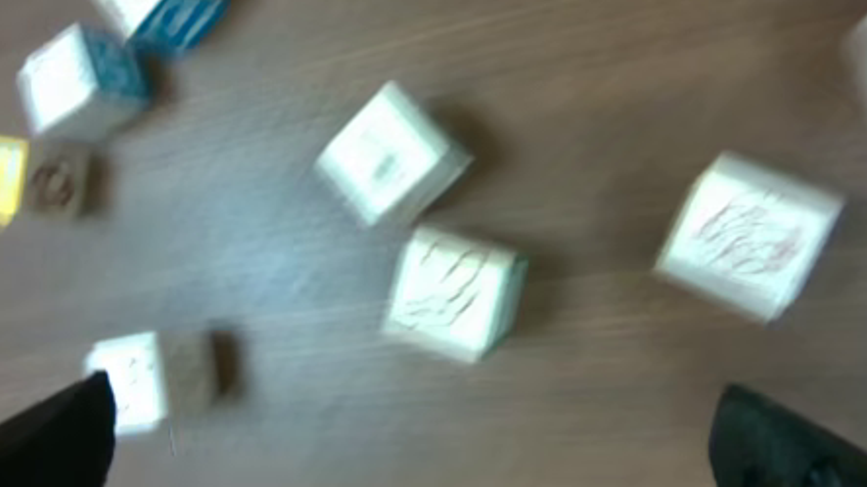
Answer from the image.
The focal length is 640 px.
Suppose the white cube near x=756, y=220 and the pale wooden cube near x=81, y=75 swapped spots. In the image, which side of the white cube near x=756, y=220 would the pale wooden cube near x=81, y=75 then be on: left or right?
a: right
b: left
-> a: right
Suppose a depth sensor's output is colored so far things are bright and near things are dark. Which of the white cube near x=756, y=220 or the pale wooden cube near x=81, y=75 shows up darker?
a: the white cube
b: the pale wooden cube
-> a: the white cube
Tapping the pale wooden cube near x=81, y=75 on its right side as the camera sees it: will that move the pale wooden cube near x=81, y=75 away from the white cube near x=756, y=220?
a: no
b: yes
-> b: yes
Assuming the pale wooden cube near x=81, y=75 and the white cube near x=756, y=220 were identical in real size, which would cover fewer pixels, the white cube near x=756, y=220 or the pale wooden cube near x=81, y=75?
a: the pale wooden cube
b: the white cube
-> a: the pale wooden cube
